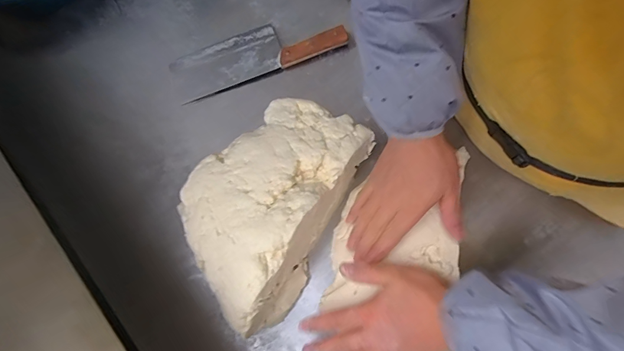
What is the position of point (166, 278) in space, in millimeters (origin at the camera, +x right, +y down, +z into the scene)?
(-213, 151, 541)

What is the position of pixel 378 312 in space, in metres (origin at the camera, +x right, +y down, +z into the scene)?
(0.074, 0.151, 0.396)

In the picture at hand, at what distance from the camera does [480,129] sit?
440mm

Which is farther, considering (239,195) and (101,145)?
(101,145)

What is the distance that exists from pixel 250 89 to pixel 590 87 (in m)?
0.484

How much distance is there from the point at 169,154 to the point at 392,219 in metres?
0.372

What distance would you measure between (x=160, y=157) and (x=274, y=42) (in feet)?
0.884

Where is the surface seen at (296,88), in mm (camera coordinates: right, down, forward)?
(-25, -145, 608)

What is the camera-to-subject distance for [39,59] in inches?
26.18

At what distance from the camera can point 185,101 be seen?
24.30 inches

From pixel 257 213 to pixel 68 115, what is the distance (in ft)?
1.342

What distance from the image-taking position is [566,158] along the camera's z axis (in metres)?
0.327

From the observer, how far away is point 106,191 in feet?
1.804

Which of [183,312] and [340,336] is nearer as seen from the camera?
[340,336]

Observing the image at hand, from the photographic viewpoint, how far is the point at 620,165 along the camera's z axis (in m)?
0.272

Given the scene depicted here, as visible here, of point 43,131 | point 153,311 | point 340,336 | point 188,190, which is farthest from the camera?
point 43,131

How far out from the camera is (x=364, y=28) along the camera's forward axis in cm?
37.4

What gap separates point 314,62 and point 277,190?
27.5 cm

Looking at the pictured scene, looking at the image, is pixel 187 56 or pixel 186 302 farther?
pixel 187 56

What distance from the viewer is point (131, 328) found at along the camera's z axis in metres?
0.504

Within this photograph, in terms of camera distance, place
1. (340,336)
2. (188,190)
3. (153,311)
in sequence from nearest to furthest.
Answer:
(340,336) < (188,190) < (153,311)

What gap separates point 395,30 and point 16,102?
610mm

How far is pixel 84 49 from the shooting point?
0.657 m
